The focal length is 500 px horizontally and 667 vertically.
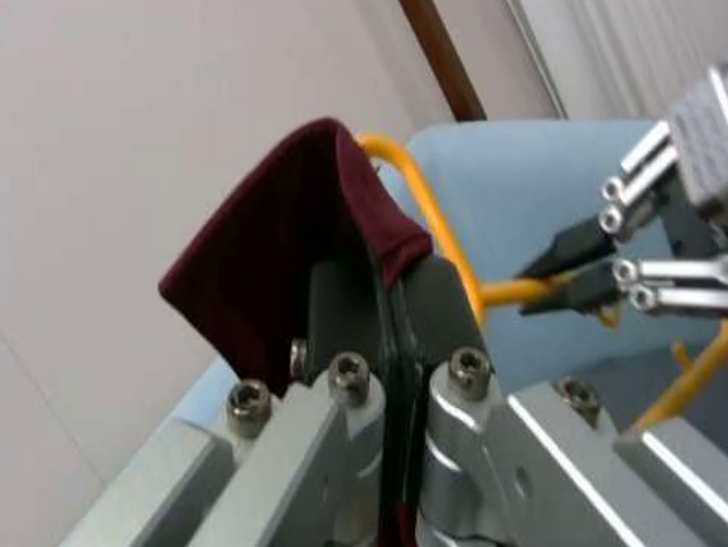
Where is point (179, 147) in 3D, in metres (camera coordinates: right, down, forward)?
(-0.261, -0.133, 0.675)

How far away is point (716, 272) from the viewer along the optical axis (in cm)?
24.6

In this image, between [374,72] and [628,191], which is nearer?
[628,191]

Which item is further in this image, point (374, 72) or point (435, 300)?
point (374, 72)

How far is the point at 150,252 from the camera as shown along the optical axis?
64.3 centimetres

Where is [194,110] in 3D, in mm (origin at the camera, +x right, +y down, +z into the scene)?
(-245, -176, 693)

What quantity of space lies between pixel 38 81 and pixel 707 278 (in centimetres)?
68.3

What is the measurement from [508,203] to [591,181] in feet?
0.388

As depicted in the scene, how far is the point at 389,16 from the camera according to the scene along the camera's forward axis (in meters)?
0.926

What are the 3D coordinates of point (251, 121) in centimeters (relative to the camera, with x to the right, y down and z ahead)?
(-17.4, -17.4, 74.2)

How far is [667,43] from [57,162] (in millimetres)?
1122

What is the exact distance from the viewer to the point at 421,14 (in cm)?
84.4

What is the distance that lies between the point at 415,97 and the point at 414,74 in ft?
0.113

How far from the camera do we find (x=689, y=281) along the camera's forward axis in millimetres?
253

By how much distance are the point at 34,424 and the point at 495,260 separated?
2.101 feet

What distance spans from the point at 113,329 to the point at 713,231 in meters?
0.609

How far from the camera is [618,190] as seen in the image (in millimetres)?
280

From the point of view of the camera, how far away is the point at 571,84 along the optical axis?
3.879 ft

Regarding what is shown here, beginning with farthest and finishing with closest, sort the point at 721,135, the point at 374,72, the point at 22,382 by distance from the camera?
the point at 374,72 > the point at 22,382 > the point at 721,135

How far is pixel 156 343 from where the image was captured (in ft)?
2.087

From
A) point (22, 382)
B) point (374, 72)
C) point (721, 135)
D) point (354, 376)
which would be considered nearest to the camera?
point (354, 376)

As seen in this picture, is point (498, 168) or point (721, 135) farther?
point (498, 168)

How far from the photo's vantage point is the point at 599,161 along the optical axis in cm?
63.0
